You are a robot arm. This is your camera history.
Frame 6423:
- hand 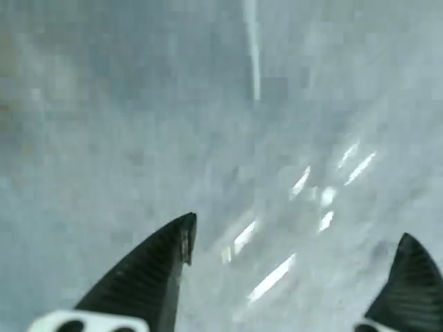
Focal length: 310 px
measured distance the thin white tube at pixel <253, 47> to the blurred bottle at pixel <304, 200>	9.0 cm
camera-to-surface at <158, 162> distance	17.6 cm
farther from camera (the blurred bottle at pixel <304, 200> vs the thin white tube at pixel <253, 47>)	the blurred bottle
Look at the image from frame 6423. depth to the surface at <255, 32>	14.5 cm
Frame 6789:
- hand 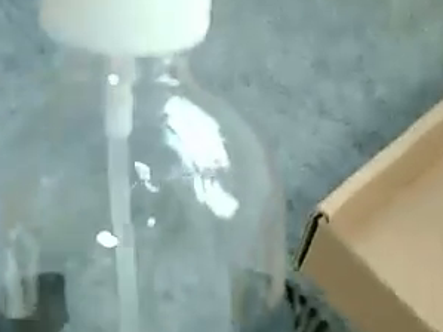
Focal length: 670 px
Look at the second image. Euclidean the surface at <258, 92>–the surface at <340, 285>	11.2 cm
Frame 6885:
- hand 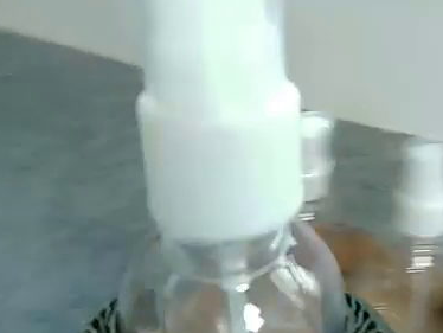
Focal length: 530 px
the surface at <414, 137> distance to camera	43.5 cm
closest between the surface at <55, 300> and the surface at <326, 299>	the surface at <326, 299>
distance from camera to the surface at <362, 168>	41.3 cm
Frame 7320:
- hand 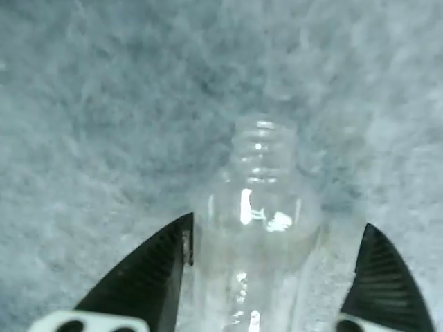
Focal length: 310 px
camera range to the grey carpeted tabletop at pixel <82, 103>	10.9 cm
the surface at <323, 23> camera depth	9.5 cm
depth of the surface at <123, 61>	10.3 cm
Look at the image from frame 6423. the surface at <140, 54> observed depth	15.1 cm
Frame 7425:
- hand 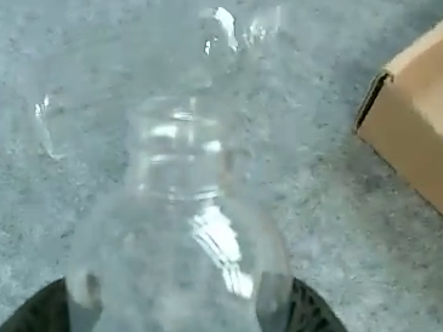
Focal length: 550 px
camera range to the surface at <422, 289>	21.0 cm
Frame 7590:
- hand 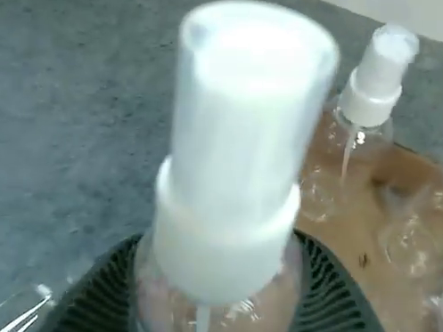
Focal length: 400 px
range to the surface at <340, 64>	32.9 cm
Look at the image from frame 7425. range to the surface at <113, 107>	23.8 cm
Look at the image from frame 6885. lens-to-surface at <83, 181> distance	42.1 cm
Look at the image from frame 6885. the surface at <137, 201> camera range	40.2 cm
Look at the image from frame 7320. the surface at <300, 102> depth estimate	10.6 cm
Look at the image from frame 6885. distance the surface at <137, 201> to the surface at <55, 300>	9.5 cm
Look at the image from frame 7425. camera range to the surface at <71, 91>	24.0 cm
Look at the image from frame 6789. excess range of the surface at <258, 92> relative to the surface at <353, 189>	7.8 cm
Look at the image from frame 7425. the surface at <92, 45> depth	25.2 cm
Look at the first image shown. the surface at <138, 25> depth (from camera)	14.6 cm
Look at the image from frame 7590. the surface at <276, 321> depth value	10.9 cm
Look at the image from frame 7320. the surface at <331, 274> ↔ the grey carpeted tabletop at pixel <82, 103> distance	12.1 cm
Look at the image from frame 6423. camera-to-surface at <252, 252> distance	20.1 cm
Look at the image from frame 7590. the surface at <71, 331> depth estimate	8.3 cm
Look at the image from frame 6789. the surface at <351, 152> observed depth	29.8 cm
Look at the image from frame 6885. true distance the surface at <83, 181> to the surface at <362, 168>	21.7 cm
